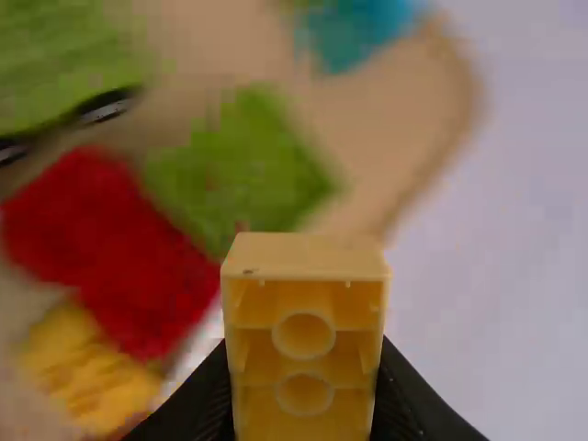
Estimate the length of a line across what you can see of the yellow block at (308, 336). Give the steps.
Actual span ≈ 3.1 cm
Edge pixels: (225, 336), (381, 336)
Span in pixels = 381 - 225 = 156 px
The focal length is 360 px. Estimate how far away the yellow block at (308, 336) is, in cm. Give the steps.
Depth = focal length × actual span / span in pixels = 360 × 3.1 / 156 = 7.2 cm
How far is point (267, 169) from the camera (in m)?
0.17
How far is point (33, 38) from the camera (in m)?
0.13
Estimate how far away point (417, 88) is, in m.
0.21
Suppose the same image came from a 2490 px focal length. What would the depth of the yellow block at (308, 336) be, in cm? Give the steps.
Depth = focal length × actual span / span in pixels = 2490 × 3.1 / 156 = 49.5 cm
